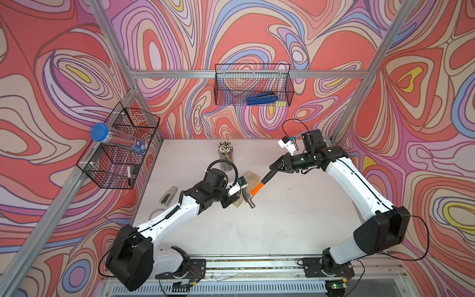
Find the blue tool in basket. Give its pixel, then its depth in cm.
(260, 98), 83.7 cm
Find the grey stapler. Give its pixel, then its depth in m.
(166, 197), 0.926 m
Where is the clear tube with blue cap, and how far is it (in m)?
(100, 132), 0.631 m
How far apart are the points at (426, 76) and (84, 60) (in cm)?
123.4
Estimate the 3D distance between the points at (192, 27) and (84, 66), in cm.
44.5
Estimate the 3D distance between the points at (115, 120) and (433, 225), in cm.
126.3
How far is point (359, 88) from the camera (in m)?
0.981
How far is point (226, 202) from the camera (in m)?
0.734
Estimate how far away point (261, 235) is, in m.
0.843
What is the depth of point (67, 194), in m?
0.558
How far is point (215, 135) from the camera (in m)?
1.246
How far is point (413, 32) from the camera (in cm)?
70.2
